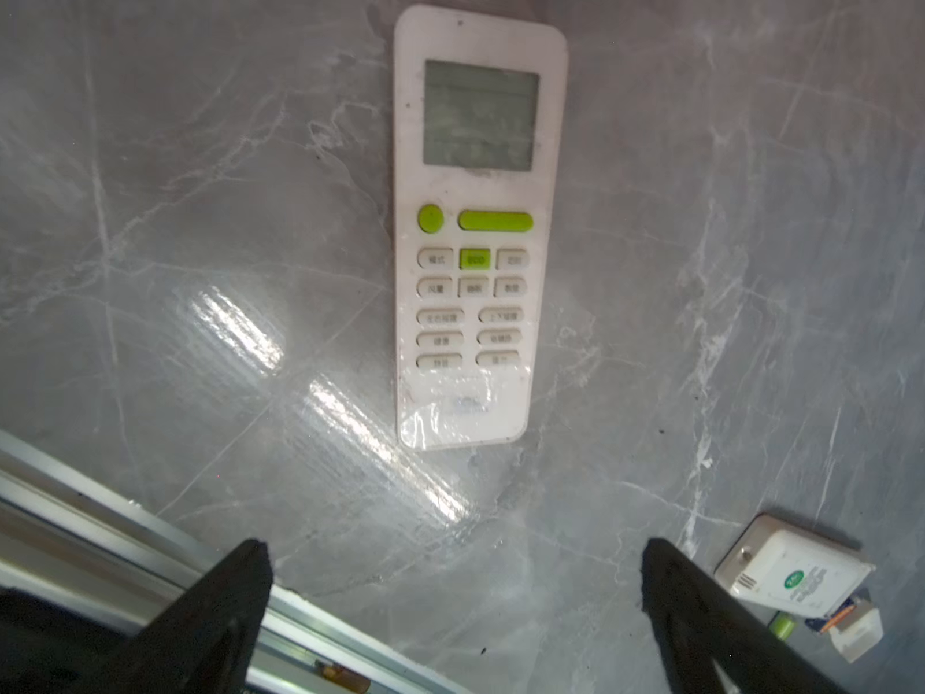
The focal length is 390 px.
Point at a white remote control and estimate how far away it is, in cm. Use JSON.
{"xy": [480, 70], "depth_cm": 12.0}
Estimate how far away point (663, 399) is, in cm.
20.1
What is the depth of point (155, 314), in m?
0.136
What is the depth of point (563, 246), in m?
0.161
